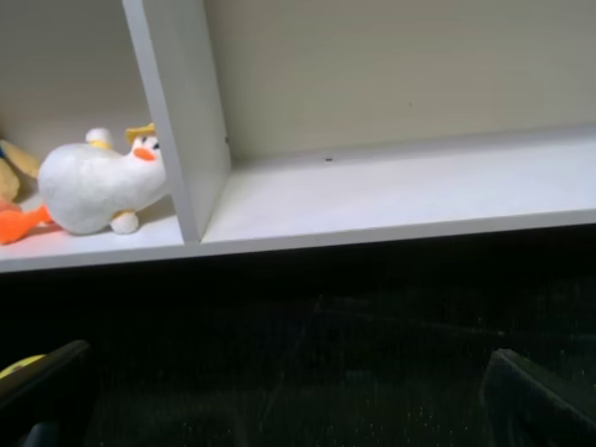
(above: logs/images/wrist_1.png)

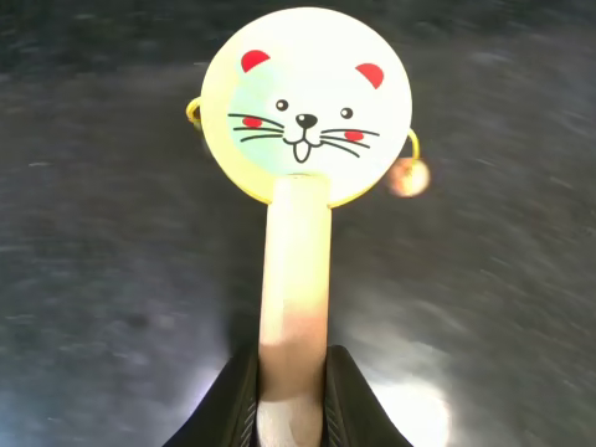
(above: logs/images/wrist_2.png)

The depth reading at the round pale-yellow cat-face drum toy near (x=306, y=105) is 9.4 cm.
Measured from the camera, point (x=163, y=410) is 18.7 cm away.
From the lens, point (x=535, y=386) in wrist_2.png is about 19.4 cm away.
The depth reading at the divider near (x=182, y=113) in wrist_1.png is 29.5 cm.
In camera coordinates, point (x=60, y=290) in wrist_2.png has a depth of 19.4 cm.
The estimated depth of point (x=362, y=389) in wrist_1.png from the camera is 28.5 cm.
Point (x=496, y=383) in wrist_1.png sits 9.2 cm from the camera.
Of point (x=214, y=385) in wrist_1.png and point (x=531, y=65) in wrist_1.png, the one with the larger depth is point (x=531, y=65) in wrist_1.png.
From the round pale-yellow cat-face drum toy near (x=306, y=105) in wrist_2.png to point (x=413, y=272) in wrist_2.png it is 13.1 cm.
